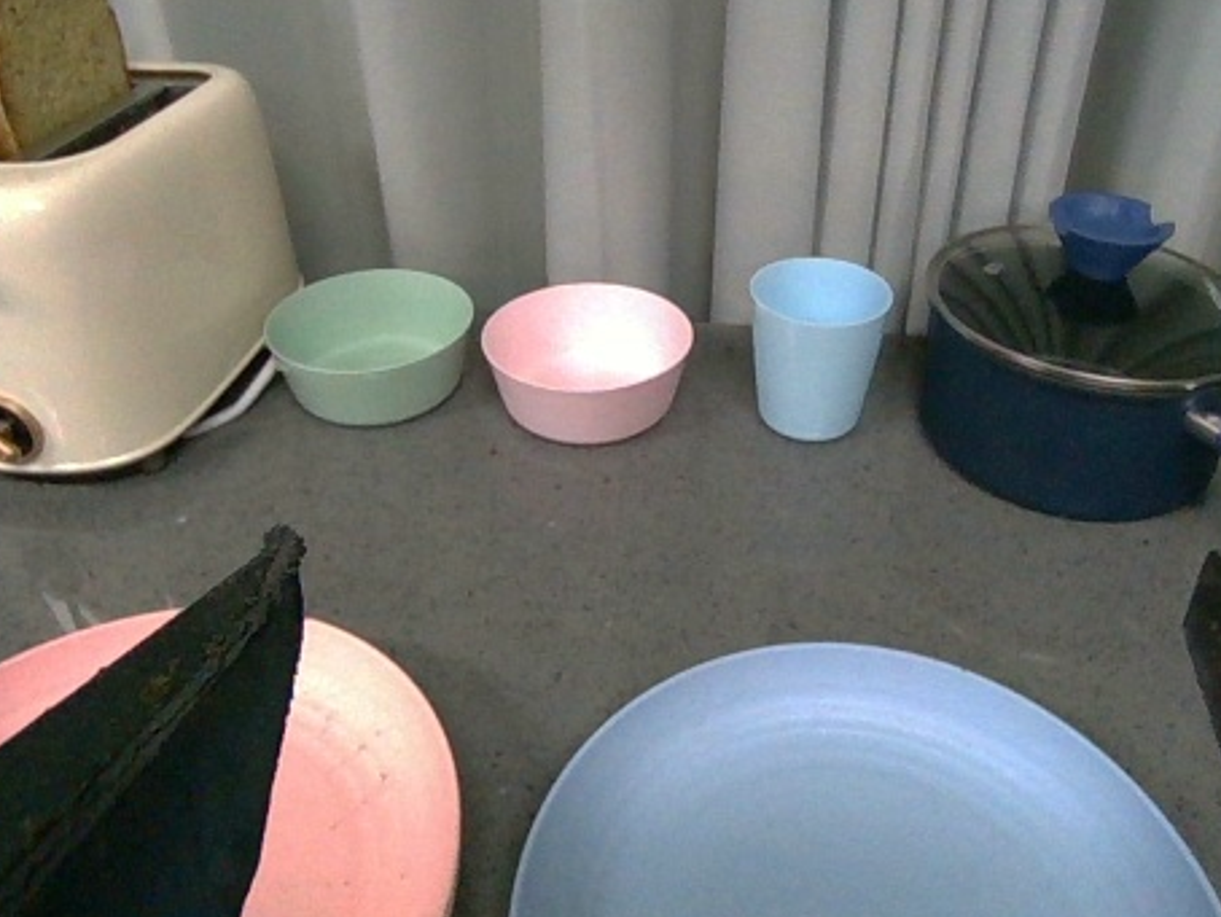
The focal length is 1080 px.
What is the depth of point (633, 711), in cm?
39.2
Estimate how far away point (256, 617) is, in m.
0.089
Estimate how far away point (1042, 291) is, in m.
0.552
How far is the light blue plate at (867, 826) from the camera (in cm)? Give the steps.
Actual size ≈ 20.9 cm
Edges: (541, 808), (1157, 808)
Size in pixels = 1157 − 541 = 616 px
Depth = focal length × actual size ÷ size in pixels = 1080 × 20.9 ÷ 616 = 36.6 cm
